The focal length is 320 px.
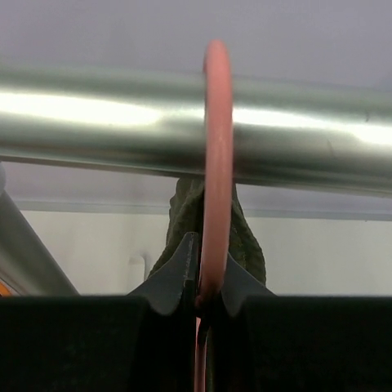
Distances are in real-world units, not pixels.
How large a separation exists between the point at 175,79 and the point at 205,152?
18 millimetres

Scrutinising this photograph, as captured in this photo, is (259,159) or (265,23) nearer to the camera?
(259,159)

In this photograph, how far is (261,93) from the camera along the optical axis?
2.83 inches

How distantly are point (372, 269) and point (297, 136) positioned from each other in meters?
0.623

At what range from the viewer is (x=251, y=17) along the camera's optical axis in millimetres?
345

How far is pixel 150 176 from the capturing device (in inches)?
23.14

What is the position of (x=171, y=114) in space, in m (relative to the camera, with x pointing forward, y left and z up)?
(0.070, 0.005, 0.018)

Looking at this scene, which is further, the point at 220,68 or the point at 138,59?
the point at 138,59

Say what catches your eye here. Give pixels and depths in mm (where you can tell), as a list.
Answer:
- pink hanger (217, 163)
- metal rail (105, 118): 68 mm

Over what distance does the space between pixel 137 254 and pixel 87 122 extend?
529 millimetres

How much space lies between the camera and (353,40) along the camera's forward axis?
1.188ft

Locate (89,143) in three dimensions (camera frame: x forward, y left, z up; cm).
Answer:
(7.0, 2.3, 1.1)

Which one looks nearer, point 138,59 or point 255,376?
point 255,376

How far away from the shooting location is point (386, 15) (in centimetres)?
33.8

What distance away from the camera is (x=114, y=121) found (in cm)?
6.9

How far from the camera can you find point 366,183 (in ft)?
0.239

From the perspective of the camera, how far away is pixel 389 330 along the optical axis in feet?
0.099

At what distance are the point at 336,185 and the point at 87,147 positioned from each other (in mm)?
58
